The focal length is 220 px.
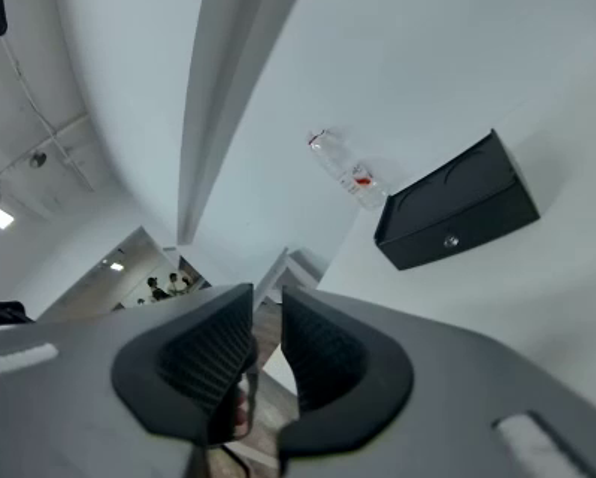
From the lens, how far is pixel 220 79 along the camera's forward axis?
64.7cm

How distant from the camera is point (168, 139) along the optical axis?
89.6 cm

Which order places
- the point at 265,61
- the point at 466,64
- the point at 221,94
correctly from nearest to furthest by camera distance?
the point at 466,64 < the point at 265,61 < the point at 221,94

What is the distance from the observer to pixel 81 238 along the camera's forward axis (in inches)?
96.33

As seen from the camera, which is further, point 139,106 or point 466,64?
point 139,106

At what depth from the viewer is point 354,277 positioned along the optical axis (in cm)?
54.4

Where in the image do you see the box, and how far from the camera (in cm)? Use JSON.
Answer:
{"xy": [454, 200], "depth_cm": 29.9}

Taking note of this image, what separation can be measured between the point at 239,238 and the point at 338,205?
1.037 meters

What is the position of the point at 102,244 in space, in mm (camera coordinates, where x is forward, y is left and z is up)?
(2596, 2762, -236)

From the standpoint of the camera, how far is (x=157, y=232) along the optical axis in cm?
300.1

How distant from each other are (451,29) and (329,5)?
27.9 cm

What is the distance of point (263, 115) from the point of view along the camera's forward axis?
2.326ft

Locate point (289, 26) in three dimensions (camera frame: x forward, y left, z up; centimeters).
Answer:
(41.9, 0.6, 54.4)

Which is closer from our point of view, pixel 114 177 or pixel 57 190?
pixel 57 190

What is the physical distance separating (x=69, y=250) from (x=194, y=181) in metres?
2.764

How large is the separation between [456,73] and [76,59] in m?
2.358

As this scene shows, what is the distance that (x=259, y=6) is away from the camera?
39.4 centimetres

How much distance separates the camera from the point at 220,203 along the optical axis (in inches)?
57.72
